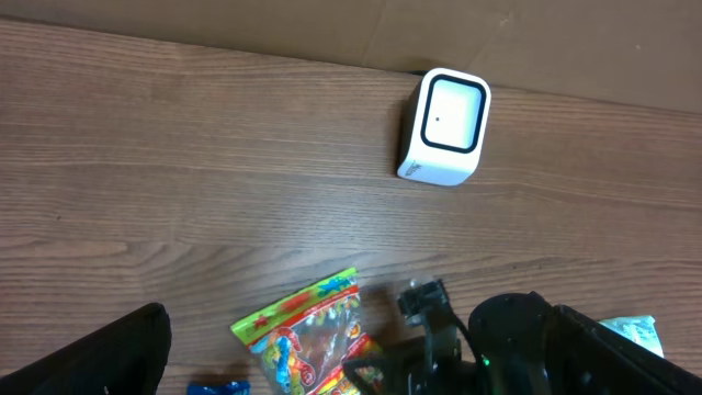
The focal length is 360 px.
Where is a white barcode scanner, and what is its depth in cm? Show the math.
Pixel: (450, 99)
Edges: (433, 183), (454, 70)
Size in the image = sqrt((454 - 433)^2 + (183 - 70)^2) = 115 px
True size ≈ 13.8 cm
Distance = focal length * true size / size in the image = 360 * 13.8 / 115 = 43.2 cm
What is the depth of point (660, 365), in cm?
6.1
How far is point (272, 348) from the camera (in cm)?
6.9
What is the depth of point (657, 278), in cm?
51.3
